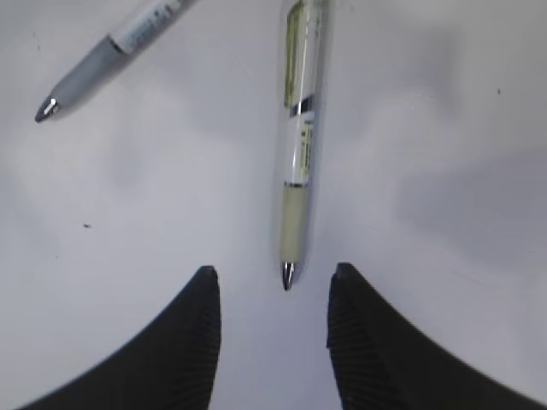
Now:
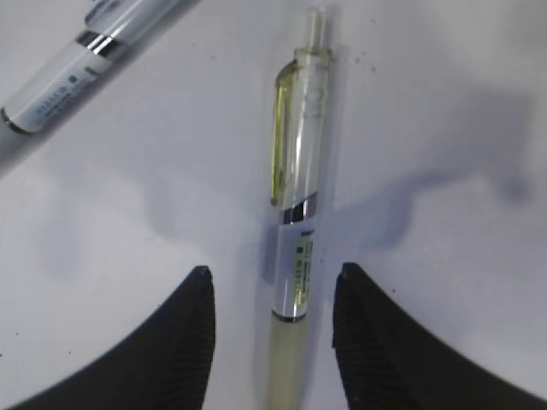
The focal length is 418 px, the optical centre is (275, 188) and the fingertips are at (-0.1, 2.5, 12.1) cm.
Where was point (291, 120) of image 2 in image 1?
[298, 43]
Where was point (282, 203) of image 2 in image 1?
[292, 103]
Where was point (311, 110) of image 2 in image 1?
[311, 33]
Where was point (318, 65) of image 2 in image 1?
[316, 3]
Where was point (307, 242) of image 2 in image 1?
[308, 129]
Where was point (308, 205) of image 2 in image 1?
[310, 102]
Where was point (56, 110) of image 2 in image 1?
[143, 37]
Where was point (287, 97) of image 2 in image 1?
[295, 27]
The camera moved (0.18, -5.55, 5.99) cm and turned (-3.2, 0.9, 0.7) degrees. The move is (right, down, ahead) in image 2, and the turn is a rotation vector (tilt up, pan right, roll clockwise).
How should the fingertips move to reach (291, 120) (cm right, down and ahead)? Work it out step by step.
In image 1: (298, 43)
Lens distortion: small
With the camera's turn undone = (298, 43) rotated by (3.2, -0.9, -0.7) degrees = (290, 16)
Parallax in y = 16 - 120 = -104 px
Pixels from centre = 16 - 188 = -172 px
Depth = (focal length * move down - pixels from centre * move ahead) / parallax = (418 * (-5.55) - (-172) * 5.99) / (-104) = (-2319.9 - (-1030.28)) / (-104) = -1289.62 / (-104) = 12.4 cm
Right of the camera = (x - centre x) * depth / focal length = (291 - 275) * 12.4 / 418 = 0.5 cm
Down from the camera = (y - centre y) * depth / focal length = (120 - 188) * 12.4 / 418 = -2.0 cm
Offset = (right, down, depth) - fingertips = (0.5, -2.0, 12.4) - (-0.1, 2.5, 12.1) = (0.6, -4.5, 0.3) cm
Between the fingers? no
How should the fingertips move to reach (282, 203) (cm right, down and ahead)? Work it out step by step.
In image 1: (292, 103)
Lens distortion: small
With the camera's turn undone = (292, 103) rotated by (3.2, -0.9, -0.7) degrees = (284, 78)
Parallax in y = 78 - 203 = -125 px
Pixels from centre = 78 - 188 = -110 px
Depth = (focal length * move down - pixels from centre * move ahead) / parallax = (418 * (-5.55) - (-110) * 5.99) / (-125) = (-2319.9 - (-658.9)) / (-125) = -1661 / (-125) = 13.3 cm
Right of the camera = (x - centre x) * depth / focal length = (282 - 275) * 13.3 / 418 = 0.2 cm
Down from the camera = (y - centre y) * depth / focal length = (203 - 188) * 13.3 / 418 = 0.5 cm
Offset = (right, down, depth) - fingertips = (0.2, 0.5, 13.3) - (-0.1, 2.5, 12.1) = (0.3, -2.0, 1.2) cm
Between the fingers? no
